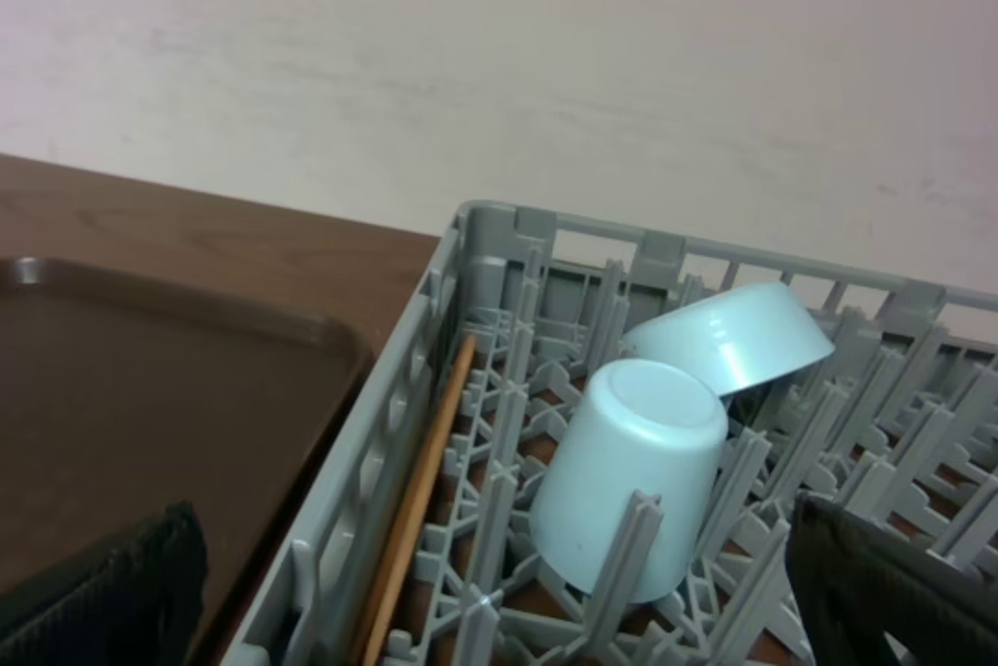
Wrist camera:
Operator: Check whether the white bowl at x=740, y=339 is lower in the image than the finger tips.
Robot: No.
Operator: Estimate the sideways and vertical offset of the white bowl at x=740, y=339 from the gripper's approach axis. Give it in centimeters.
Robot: Right by 12.7 cm, down by 5.7 cm.
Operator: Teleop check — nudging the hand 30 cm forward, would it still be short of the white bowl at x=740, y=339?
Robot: No.
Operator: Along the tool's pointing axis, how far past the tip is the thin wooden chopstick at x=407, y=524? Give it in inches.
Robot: ~5.6 in.
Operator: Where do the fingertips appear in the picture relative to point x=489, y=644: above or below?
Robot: Above.
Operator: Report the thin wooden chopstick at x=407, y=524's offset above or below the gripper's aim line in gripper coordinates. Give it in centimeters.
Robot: Down by 12.5 cm.
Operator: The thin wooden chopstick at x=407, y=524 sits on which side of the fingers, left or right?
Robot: Left.
